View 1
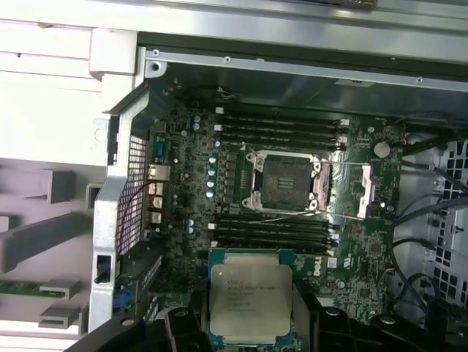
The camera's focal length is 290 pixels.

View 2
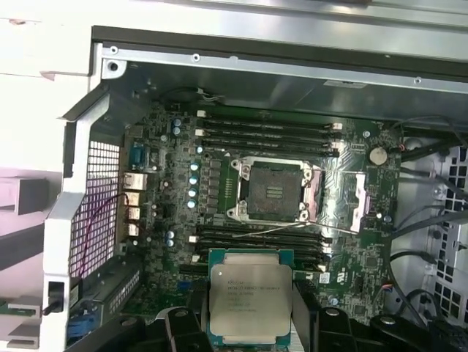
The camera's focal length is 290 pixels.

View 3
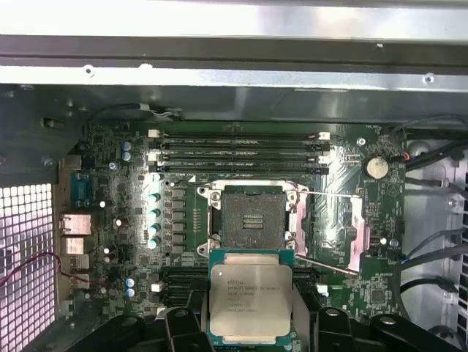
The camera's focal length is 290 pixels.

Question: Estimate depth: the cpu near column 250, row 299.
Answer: approx. 14.7 cm

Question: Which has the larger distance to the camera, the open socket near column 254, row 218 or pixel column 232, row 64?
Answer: the open socket near column 254, row 218

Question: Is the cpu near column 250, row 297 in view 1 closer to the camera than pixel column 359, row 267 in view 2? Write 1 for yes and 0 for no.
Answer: 1

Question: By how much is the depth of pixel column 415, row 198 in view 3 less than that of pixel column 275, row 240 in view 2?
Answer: 4.4 cm

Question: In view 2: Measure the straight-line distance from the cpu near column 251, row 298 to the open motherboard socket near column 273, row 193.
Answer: approx. 19.3 cm

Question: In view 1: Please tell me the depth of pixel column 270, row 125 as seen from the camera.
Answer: approx. 35.7 cm

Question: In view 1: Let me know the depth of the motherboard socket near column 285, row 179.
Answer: approx. 35.9 cm

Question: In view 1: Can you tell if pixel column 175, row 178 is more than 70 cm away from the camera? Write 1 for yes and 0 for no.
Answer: 0

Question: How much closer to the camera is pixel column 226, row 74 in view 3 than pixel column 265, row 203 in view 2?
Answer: 21.4 cm

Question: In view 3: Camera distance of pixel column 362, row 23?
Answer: approx. 29.3 cm

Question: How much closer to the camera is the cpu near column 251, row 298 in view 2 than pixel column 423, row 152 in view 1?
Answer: 23.3 cm

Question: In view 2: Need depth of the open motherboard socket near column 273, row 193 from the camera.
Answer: approx. 33.2 cm

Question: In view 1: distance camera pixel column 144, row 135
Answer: approx. 31.1 cm

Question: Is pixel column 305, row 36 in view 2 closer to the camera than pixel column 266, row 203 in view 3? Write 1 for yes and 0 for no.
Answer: 0

